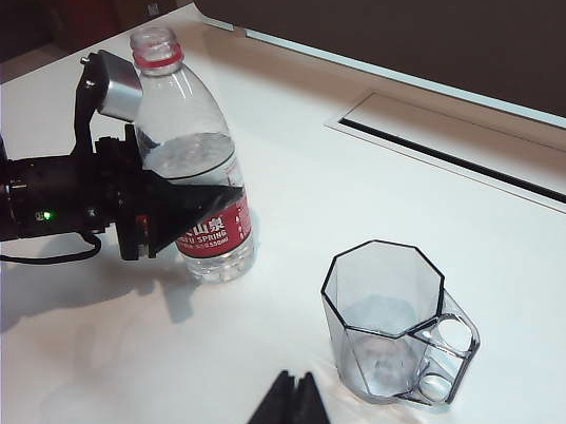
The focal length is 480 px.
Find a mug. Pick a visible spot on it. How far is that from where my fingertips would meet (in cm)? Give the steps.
Where the fingertips would meet: pixel (298, 393), depth ~ 9.6 cm
Mug: pixel (406, 344), depth ~ 29.4 cm
Ahead = object depth - fingertip depth = 29.4 - 9.6 = 19.8 cm
Right of the fingertips ~ 4.8 cm
Down from the fingertips ~ 4.7 cm
Total distance = sqrt(ahead**2 + right**2 + down**2) = sqrt(19.8**2 + 4.8**2 + 4.7**2) = 20.9 cm
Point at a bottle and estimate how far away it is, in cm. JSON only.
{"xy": [186, 145], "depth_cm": 35.9}
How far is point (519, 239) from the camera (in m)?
0.484
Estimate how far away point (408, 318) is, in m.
0.376
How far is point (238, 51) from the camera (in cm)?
83.0
